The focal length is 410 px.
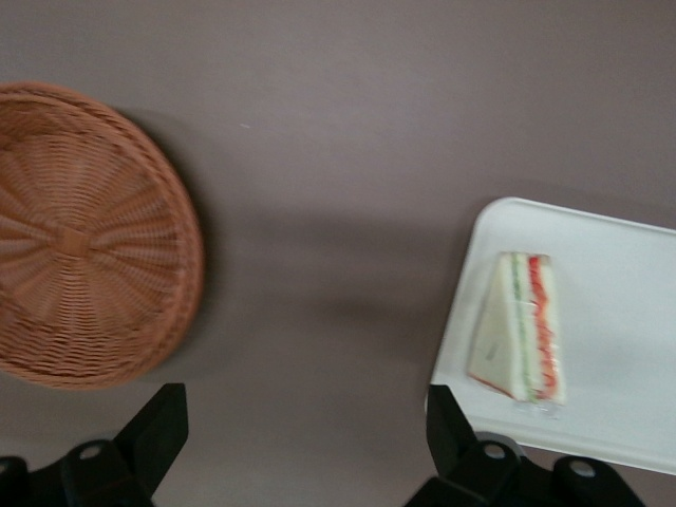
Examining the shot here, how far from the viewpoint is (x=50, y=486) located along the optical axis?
0.324 feet

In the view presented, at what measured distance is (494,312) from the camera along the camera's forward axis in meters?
0.408

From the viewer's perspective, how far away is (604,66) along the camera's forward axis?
0.370 metres

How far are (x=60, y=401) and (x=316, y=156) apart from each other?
413 mm

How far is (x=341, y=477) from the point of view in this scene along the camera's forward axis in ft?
1.585

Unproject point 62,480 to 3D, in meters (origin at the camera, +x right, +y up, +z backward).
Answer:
(-0.065, -0.052, -0.096)

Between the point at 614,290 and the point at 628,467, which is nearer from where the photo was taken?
the point at 614,290

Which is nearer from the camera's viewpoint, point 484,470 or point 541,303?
point 484,470

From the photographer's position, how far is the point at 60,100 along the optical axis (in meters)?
0.351

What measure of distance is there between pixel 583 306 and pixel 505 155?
0.583ft

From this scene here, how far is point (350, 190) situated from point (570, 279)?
0.794 feet

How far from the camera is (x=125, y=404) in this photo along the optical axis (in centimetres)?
47.4

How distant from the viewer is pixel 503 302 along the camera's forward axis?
0.401 meters

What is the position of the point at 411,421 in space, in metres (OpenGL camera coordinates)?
(0.080, -0.185, -0.463)

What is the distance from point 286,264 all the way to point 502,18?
1.004 feet

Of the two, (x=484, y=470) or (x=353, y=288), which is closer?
(x=484, y=470)

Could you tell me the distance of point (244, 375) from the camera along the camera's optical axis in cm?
45.9
